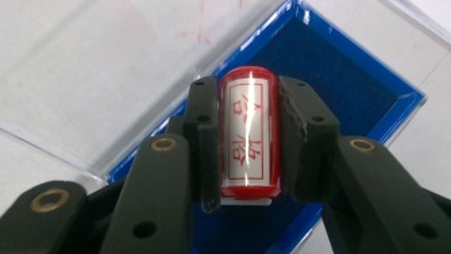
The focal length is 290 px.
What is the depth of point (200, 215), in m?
0.131
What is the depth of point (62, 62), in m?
0.166
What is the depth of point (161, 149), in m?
0.079
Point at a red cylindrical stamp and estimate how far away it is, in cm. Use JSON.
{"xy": [249, 84], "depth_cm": 10.8}
